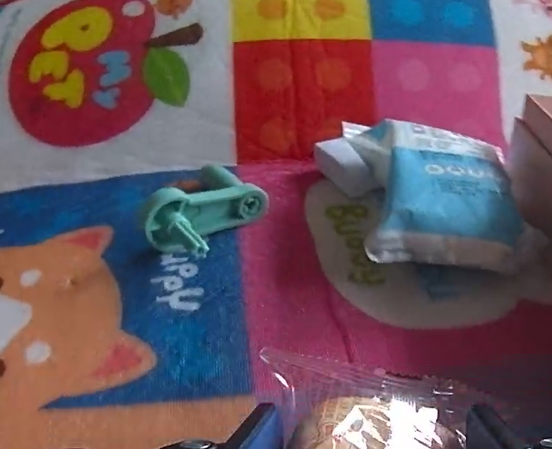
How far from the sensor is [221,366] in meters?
0.213

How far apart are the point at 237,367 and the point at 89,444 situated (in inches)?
2.57

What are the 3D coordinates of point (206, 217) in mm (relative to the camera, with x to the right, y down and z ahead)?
(-36, -4, 288)

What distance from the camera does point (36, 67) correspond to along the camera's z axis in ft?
1.217

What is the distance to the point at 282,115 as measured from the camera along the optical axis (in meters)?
0.376

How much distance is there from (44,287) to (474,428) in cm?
21.8

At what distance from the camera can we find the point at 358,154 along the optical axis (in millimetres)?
323

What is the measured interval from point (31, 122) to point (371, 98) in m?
0.238

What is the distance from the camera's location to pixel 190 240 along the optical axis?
0.257 m

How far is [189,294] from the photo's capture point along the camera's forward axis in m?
0.251

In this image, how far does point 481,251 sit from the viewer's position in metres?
0.234

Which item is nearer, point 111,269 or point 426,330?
point 426,330

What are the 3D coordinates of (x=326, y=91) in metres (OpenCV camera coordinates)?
(0.033, -0.093, 0.380)

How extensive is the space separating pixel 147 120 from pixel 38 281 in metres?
0.145

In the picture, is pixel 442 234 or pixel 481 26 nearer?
pixel 442 234

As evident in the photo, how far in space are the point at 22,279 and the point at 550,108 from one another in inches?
11.95

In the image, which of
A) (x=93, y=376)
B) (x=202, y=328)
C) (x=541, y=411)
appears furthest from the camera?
(x=202, y=328)

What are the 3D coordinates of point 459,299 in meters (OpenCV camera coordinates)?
(0.083, 0.034, 0.243)

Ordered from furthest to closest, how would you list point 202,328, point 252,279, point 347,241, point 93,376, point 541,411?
point 347,241 → point 252,279 → point 202,328 → point 93,376 → point 541,411

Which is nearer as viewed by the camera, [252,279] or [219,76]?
[252,279]

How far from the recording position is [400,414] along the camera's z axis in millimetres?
131

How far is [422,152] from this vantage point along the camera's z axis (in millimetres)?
268

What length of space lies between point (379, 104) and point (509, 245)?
0.580 ft
